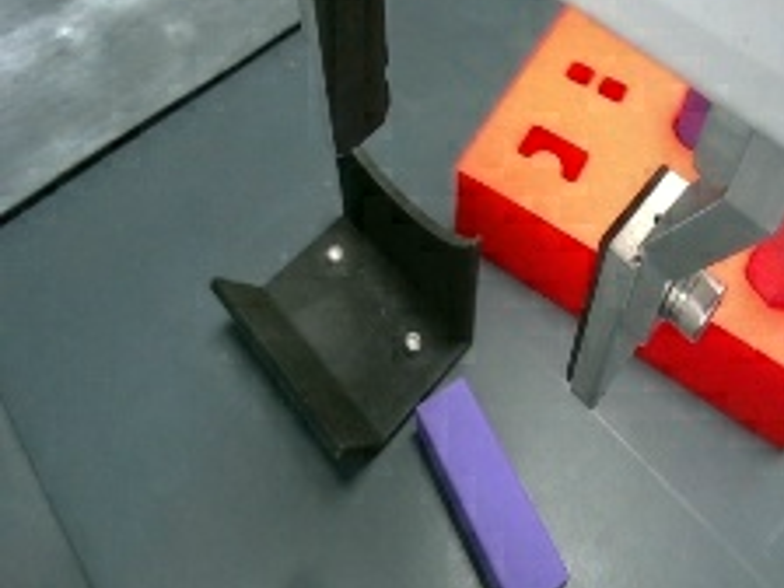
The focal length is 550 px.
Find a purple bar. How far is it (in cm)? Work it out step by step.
Pixel: (519, 558)
Edge pixels: (457, 520), (523, 487)
Apparent size = √((523 - 457)² + (520 - 487)²) = 74 px
True size ≈ 3.7 cm
Depth = focal length · true size / apparent size = 550 · 3.7 / 74 = 27.5 cm
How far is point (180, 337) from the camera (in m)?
0.350
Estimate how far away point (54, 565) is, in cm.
27.3
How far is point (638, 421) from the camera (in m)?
0.325
